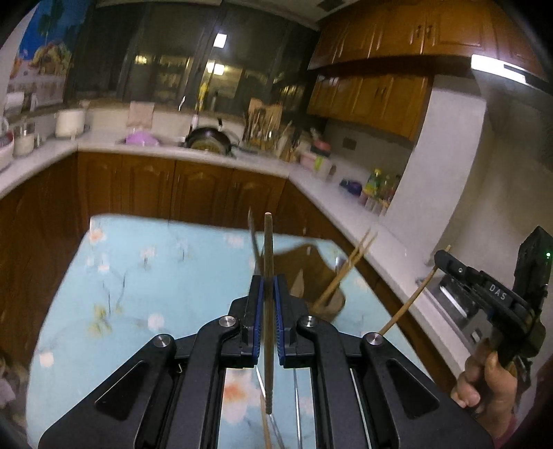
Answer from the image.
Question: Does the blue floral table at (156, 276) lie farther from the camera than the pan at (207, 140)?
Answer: No

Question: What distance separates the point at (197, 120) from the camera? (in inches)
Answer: Estimated at 55.5 inches.

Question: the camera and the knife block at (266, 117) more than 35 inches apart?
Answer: Yes

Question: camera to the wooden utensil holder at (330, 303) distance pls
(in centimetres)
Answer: The camera is 31.7 centimetres from the wooden utensil holder at (330, 303).

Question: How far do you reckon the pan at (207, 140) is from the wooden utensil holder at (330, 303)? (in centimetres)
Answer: roughly 121.0 centimetres

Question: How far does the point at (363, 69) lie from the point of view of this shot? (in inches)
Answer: I'd say 40.0 inches.

